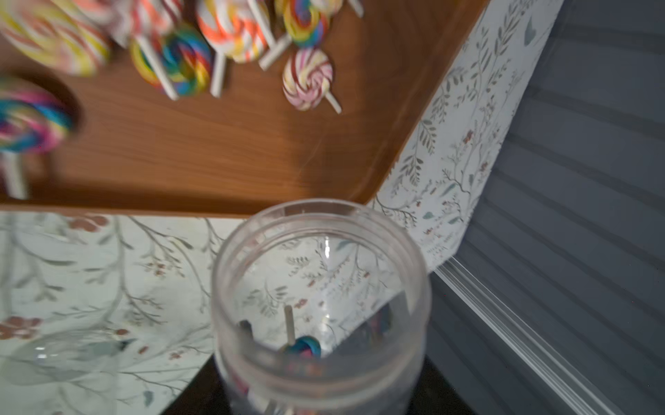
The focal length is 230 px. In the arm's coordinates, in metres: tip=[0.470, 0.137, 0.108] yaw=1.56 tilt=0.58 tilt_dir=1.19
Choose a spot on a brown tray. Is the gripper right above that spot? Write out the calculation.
Brown tray: pixel (229, 156)
Going straight down, the gripper lands at: (315, 321)
Offset right in the image: about -0.006 m
Offset up in the image: about 0.039 m
Image right, in the arm's axes = (cos(yaw), sin(yaw)) = (cos(1.56), sin(1.56)) = (0.011, 1.000)
Image up, in the arm's axes = (-sin(yaw), cos(yaw)) = (-1.000, 0.011)
Move = offset right * image right + offset up * image up = -0.006 * (0.011, 1.000) + 0.039 * (-1.000, 0.011) = (-0.039, -0.006) m
New position = tip + move = (0.470, 0.137) + (-0.039, -0.006) = (0.431, 0.131) m
Distance to move = sqrt((-0.039)^2 + (-0.006)^2) = 0.039 m
Lined up (within 0.02 m)? 0.039 >= 0.02, so no
